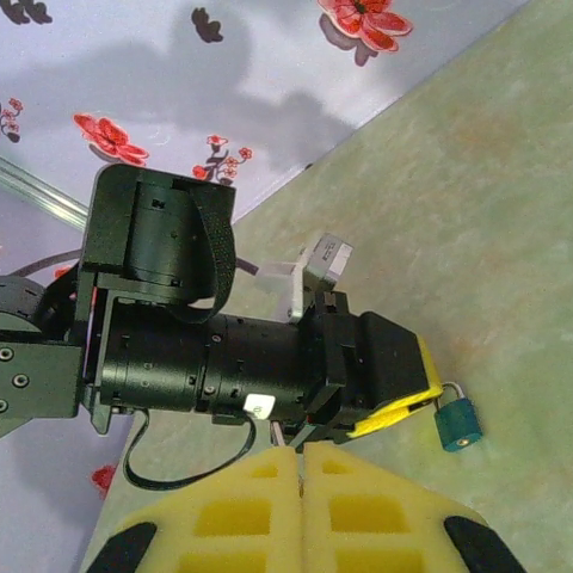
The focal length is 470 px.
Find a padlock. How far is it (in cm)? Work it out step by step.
Pixel: (456, 418)
Opposite edges: (436, 421), (472, 409)
Apparent size = √((472 − 436)² + (421 − 409)²) = 38 px
Physical size ≈ 2.4 cm
Distance from the camera = focal length × physical size / apparent size = 470 × 2.4 / 38 = 29.7 cm
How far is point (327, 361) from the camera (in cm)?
23.1
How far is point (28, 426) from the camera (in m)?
0.719
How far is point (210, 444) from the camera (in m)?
0.512
